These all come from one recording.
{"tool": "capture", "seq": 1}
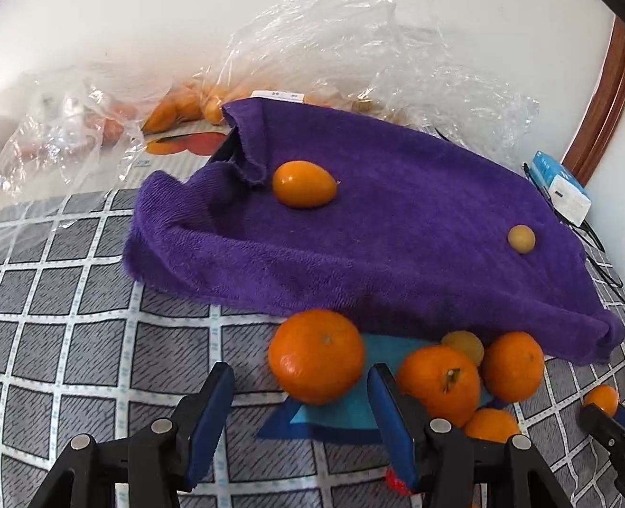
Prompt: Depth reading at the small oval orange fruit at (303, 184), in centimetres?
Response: ~18 centimetres

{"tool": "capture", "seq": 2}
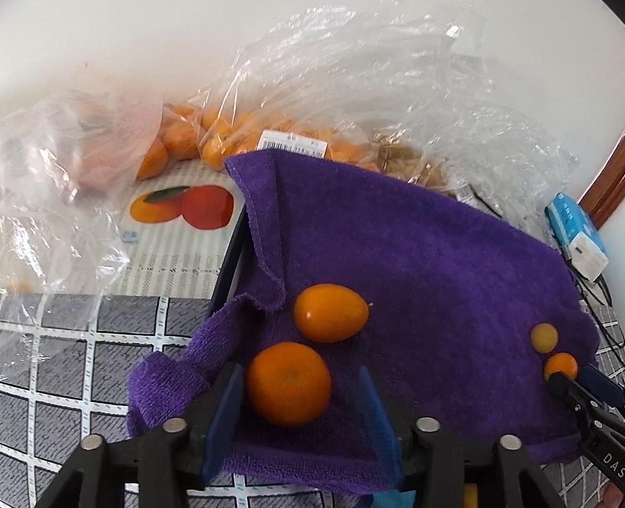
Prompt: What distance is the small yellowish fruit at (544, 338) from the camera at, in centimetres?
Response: ~18 centimetres

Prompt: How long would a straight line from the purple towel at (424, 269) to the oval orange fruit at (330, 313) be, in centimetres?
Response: ~11 centimetres

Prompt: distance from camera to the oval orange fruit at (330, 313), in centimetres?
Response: ~14 centimetres

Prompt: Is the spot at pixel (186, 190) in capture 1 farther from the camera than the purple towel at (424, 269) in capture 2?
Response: no

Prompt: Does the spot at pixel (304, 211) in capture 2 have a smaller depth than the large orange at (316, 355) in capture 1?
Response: no

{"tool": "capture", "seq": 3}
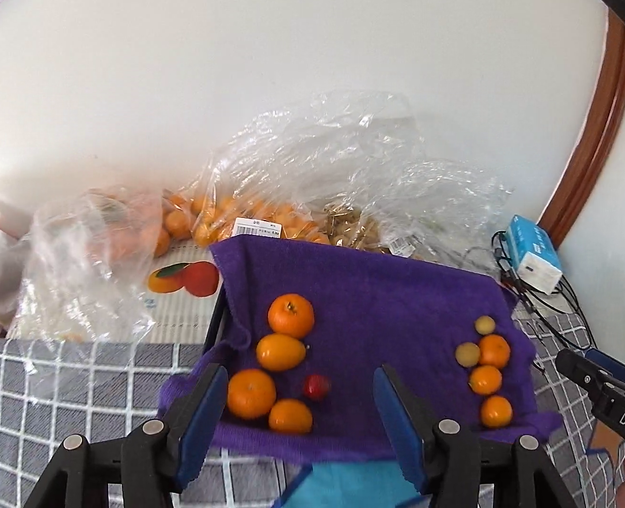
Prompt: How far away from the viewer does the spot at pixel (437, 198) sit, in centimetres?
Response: ~38 centimetres

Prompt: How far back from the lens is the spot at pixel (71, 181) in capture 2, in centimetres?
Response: ~14 centimetres

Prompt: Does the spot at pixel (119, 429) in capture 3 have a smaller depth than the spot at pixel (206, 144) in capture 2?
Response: yes

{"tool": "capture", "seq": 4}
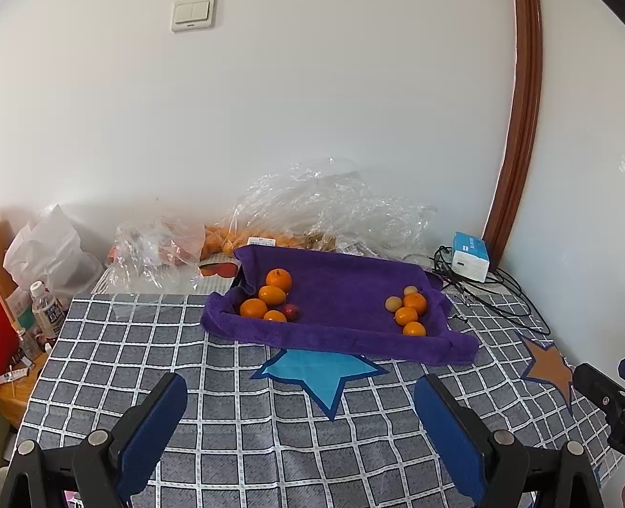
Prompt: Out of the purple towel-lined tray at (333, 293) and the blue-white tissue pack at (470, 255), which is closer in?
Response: the purple towel-lined tray

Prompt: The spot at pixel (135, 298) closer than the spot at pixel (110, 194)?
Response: yes

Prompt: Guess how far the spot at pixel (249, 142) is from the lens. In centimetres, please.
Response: ~57 centimetres

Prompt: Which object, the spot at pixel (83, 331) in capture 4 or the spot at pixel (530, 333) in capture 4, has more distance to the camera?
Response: the spot at pixel (530, 333) in capture 4

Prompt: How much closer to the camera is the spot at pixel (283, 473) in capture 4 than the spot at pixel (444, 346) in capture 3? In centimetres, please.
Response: 6 centimetres

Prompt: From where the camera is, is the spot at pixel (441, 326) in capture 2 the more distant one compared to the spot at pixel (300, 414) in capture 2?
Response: yes

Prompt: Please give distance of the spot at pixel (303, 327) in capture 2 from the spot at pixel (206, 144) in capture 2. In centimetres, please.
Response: ~19 centimetres

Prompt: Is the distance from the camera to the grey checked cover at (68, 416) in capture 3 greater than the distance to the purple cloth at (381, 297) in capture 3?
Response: no

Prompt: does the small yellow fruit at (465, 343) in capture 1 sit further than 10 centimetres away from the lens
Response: yes

